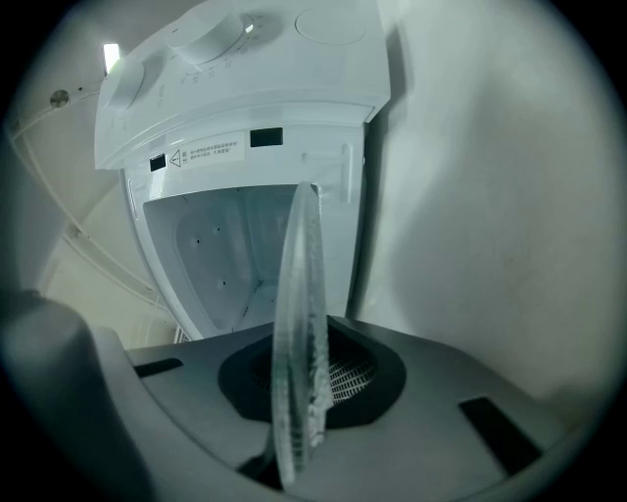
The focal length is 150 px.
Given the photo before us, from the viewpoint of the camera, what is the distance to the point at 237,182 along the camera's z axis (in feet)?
0.300

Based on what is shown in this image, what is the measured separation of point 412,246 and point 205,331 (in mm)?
280

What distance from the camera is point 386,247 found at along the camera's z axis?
0.345 ft

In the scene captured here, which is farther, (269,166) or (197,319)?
(197,319)

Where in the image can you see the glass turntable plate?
(300, 333)

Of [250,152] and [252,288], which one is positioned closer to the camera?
[250,152]

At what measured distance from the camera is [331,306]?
14.0 centimetres

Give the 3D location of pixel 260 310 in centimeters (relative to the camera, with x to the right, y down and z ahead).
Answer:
(-13.9, 15.8, 33.7)

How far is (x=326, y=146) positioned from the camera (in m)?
0.084

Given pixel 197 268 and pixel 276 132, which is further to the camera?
pixel 197 268

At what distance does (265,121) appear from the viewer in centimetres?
7.3

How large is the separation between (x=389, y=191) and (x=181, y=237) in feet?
0.775

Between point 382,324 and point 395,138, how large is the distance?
14.0 centimetres

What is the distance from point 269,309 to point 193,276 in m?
0.216

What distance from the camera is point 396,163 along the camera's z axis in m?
0.082

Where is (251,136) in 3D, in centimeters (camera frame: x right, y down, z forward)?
(-4.2, -7.2, 7.9)

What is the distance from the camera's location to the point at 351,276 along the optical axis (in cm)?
12.6

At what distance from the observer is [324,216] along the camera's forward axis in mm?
104
